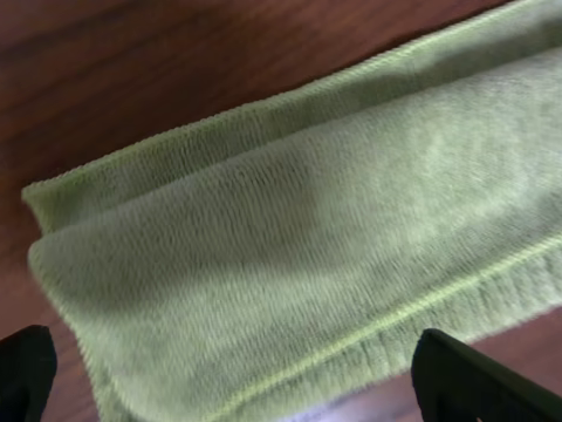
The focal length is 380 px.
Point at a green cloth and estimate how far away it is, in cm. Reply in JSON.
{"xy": [369, 210], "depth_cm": 14.2}
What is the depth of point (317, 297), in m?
0.14
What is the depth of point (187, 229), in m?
0.13
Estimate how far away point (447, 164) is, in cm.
14.2
